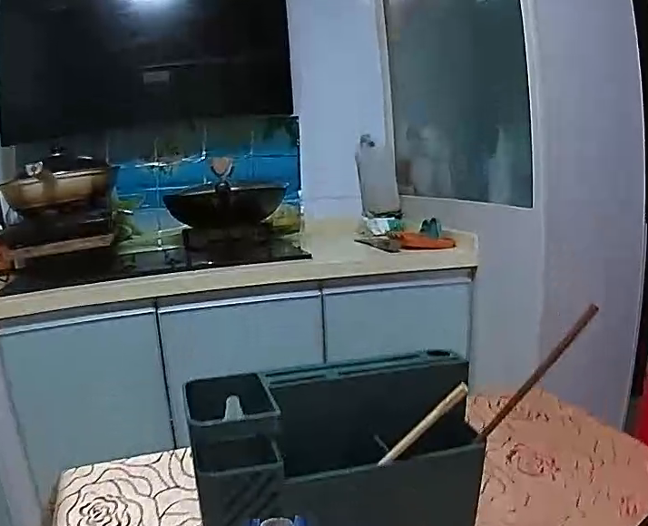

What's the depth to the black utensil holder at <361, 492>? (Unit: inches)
14.0 inches
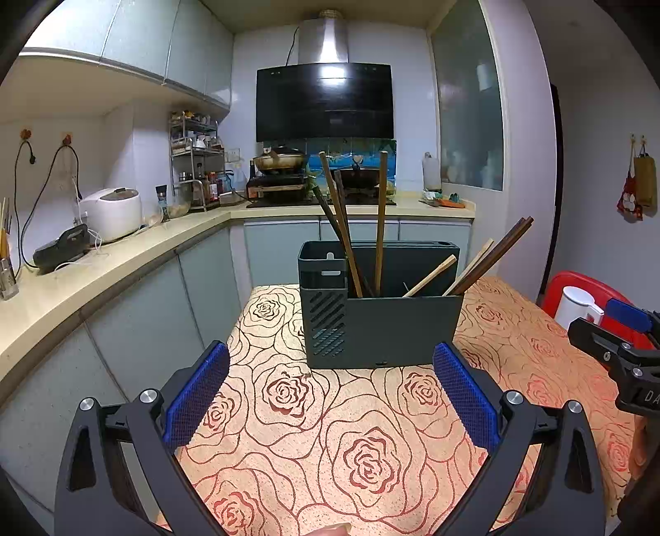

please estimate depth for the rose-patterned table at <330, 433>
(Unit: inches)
9.6 inches
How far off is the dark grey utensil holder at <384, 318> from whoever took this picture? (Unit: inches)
12.1 inches
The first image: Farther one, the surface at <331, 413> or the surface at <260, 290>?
the surface at <260, 290>
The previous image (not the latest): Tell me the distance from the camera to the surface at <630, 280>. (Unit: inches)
45.7 inches
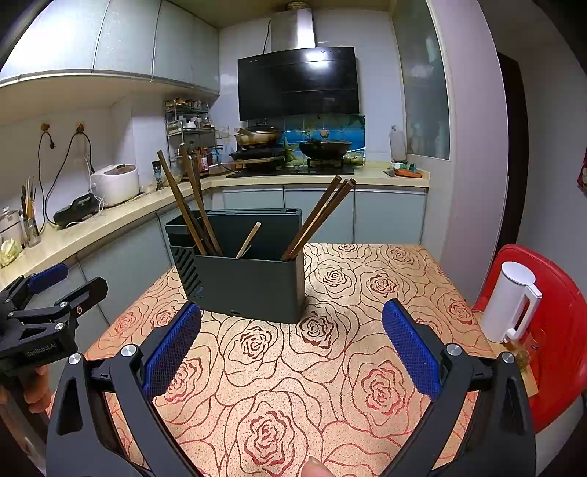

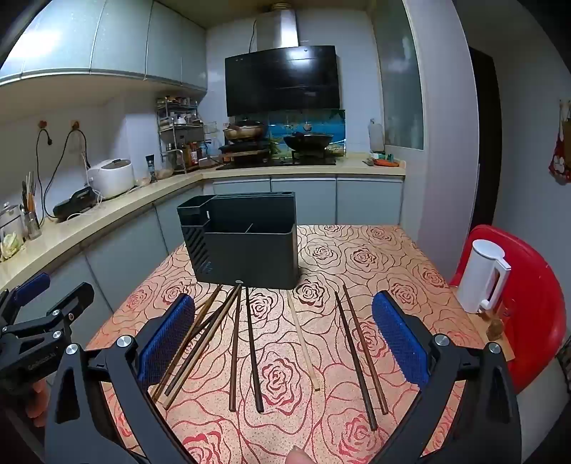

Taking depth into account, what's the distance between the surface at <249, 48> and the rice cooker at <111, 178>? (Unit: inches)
56.9 inches
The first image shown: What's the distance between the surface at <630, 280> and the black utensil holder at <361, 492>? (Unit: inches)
41.9 inches
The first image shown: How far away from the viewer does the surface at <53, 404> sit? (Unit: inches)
44.3 inches
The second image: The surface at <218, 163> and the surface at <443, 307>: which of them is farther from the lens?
the surface at <218, 163>
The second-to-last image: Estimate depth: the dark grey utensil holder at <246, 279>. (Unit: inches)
12.6 inches
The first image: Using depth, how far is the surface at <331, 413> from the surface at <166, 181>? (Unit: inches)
56.0 inches
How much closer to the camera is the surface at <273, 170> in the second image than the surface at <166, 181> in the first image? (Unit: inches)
16.4 inches
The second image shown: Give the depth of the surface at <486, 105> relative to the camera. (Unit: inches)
31.5 inches
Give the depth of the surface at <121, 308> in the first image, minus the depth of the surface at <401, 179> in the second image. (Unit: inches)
-17.0 inches
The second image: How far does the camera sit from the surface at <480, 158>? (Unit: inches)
38.2 inches
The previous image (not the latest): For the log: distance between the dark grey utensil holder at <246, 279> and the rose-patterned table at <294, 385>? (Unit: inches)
6.4 inches
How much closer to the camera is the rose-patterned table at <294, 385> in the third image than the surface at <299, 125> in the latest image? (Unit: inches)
52.1 inches
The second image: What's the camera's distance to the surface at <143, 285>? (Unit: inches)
22.5 inches
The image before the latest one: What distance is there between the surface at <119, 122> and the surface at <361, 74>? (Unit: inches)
66.0 inches
